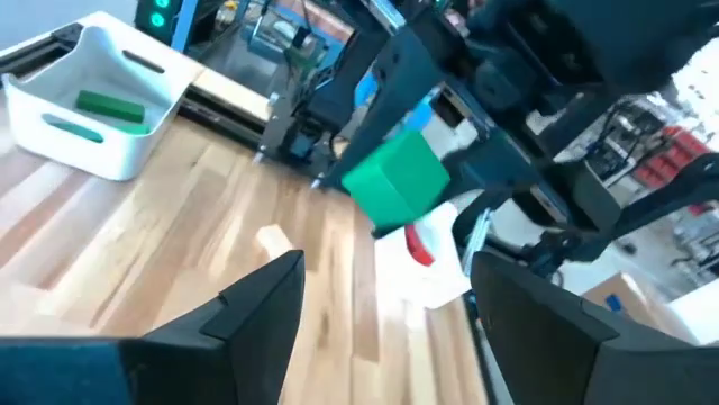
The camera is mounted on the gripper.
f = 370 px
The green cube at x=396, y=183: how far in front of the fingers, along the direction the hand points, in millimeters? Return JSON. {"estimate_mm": 51}
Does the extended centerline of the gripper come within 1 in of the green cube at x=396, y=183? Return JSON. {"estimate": true}
